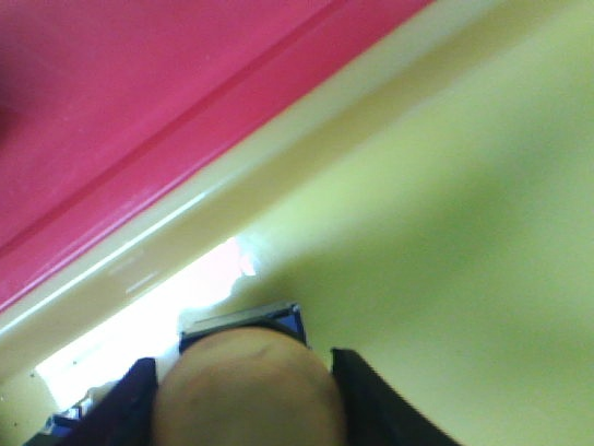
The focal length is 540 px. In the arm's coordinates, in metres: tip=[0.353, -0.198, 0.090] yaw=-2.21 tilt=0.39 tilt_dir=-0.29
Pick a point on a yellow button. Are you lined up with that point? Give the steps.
Yellow button: at (251, 433)
Spot straight below the gripper: (254, 397)
Offset right in the picture ≈ 0.003 m
Offset up in the picture ≈ 0.000 m
Picture right, in the arm's axes = (cos(yaw), sin(yaw)) = (cos(-2.21), sin(-2.21)) = (-0.597, -0.803)
Picture up, in the arm's axes = (-sin(yaw), cos(yaw)) = (0.803, -0.597)
Move = offset right · picture right + offset up · picture up = 0.003 · (-0.597, -0.803) + 0.000 · (0.803, -0.597) = (-0.002, -0.002) m
New position = tip + move = (0.353, -0.198) + (-0.002, -0.002) = (0.351, -0.200) m
Length of the move = √((-0.002)² + (-0.002)²) = 0.003 m
Lined up (within 0.02 m)? 0.003 < 0.02, so yes
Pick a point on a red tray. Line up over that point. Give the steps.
Red tray: at (113, 109)
Spot straight below the gripper: (254, 397)
Offset right in the picture ≈ -0.058 m
Offset up in the picture ≈ 0.083 m
Picture right, in the arm's axes = (cos(yaw), sin(yaw)) = (cos(-2.21), sin(-2.21)) = (-0.597, -0.803)
Picture up, in the arm's axes = (-sin(yaw), cos(yaw)) = (0.803, -0.597)
Move = offset right · picture right + offset up · picture up = -0.058 · (-0.597, -0.803) + 0.083 · (0.803, -0.597) = (0.101, -0.003) m
New position = tip + move = (0.353, -0.198) + (0.101, -0.003) = (0.454, -0.201) m
Length of the move = √(0.101² + (-0.003)²) = 0.101 m
Lined up to begin with (within 0.02 m)? 0.101 ≥ 0.02, so no
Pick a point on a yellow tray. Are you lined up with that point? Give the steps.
Yellow tray: at (463, 218)
Spot straight below the gripper: (254, 397)
Offset right in the picture ≈ 0.060 m
Offset up in the picture ≈ 0.041 m
Picture right, in the arm's axes = (cos(yaw), sin(yaw)) = (cos(-2.21), sin(-2.21)) = (-0.597, -0.803)
Picture up, in the arm's axes = (-sin(yaw), cos(yaw)) = (0.803, -0.597)
Move = offset right · picture right + offset up · picture up = 0.060 · (-0.597, -0.803) + 0.041 · (0.803, -0.597) = (-0.003, -0.073) m
New position = tip + move = (0.353, -0.198) + (-0.003, -0.073) = (0.350, -0.271) m
Length of the move = √((-0.003)² + (-0.073)²) = 0.073 m
Lined up (within 0.02 m)? 0.073 ≥ 0.02, so no
